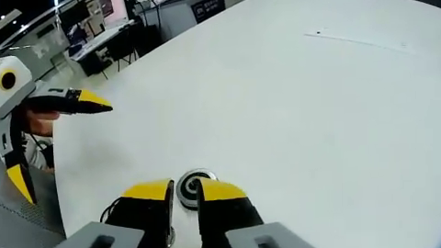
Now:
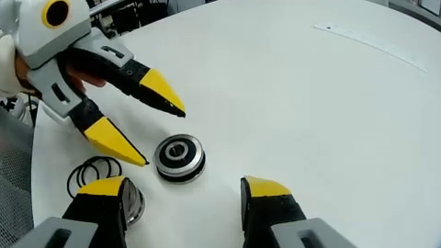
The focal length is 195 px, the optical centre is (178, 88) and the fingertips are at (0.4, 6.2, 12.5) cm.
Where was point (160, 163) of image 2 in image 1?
[182, 196]
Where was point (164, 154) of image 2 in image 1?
[185, 188]
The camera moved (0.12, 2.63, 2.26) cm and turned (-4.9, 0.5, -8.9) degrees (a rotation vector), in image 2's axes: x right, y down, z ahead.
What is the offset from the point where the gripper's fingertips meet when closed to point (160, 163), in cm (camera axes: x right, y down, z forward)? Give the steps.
Same point in image 1: (182, 196)
Lens distortion: too large to triangulate
Depth ~ 14.8 cm
Right of the camera ~ -1.5 cm
Down from the camera ~ 6.1 cm
Offset = (right, down, depth) - fingertips = (-1.5, 6.1, 14.8) - (0.4, 6.2, 12.5) = (-1.9, -0.1, 2.3) cm
Between the fingers? no
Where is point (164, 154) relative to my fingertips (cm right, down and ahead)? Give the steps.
Same point in image 1: (185, 188)
Lens distortion: too large to triangulate
Depth ~ 15.4 cm
Right of the camera ~ -1.2 cm
Down from the camera ~ 5.5 cm
Offset = (right, down, depth) - fingertips = (-1.2, 5.5, 15.4) - (0.4, 6.2, 12.5) = (-1.6, -0.7, 2.9) cm
Between the fingers? no
